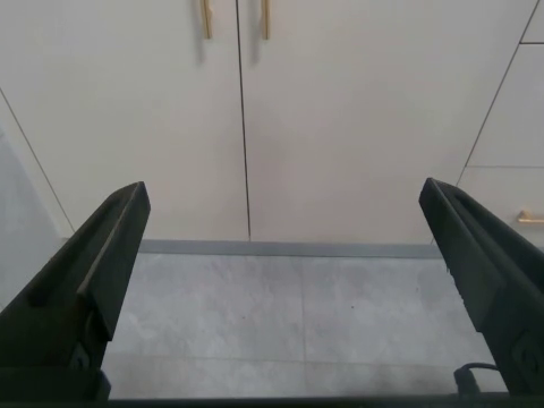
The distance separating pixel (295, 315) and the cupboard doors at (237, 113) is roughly 18.9 in.
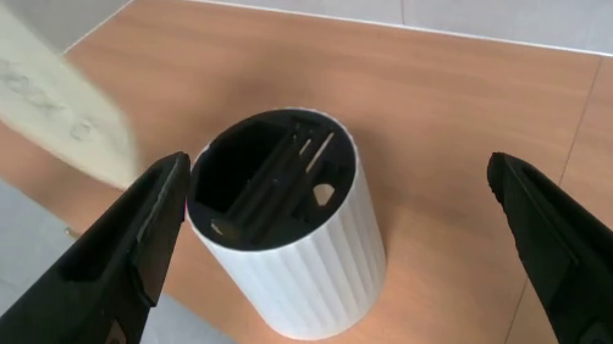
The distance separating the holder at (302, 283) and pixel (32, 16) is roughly 38.2 in.
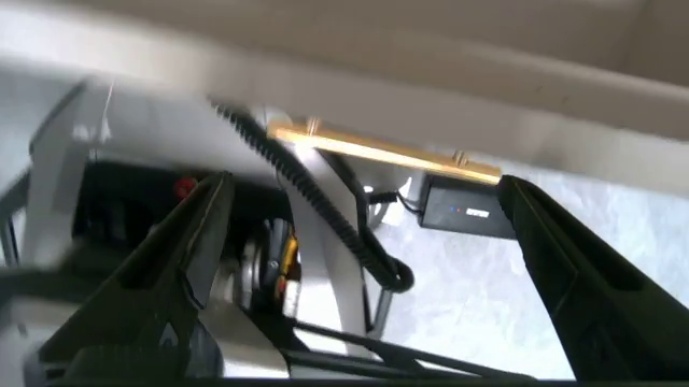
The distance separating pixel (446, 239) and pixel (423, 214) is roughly 3.6 in.
